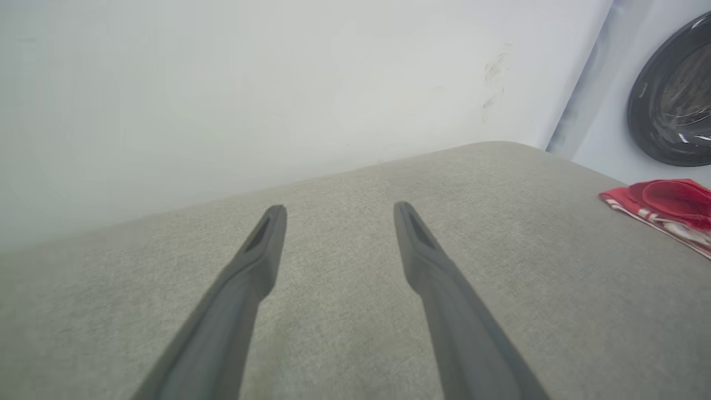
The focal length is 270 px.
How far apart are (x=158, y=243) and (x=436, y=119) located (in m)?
0.60

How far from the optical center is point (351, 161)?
58.6 cm

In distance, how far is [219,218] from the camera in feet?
0.95

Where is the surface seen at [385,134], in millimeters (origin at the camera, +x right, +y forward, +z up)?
(69, 600, 122)

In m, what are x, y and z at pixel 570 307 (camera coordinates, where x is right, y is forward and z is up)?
(0.171, 0.209, -0.093)

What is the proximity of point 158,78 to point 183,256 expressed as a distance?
0.26m

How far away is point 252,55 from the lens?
0.40 metres

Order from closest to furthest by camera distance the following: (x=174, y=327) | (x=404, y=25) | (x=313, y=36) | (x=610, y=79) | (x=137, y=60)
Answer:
(x=174, y=327) < (x=137, y=60) < (x=313, y=36) < (x=404, y=25) < (x=610, y=79)

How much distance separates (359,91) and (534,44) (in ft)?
1.81

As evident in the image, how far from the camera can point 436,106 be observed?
2.096 ft

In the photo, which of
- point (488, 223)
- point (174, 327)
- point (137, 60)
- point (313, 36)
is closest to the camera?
point (174, 327)

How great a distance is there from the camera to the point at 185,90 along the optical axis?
0.38m

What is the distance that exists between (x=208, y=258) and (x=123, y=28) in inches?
12.14

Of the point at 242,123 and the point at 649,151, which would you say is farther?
the point at 649,151

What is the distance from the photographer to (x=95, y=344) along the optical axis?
0.539 feet

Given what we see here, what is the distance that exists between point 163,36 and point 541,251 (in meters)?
0.50

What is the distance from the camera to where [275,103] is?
44.8cm

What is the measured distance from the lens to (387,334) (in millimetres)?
181

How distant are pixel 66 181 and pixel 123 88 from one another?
0.504 ft

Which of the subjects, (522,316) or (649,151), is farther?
(649,151)

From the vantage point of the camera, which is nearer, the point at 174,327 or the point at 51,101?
the point at 174,327

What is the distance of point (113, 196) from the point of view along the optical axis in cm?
39.2

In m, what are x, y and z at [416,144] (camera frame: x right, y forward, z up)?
(0.151, 0.664, 0.111)
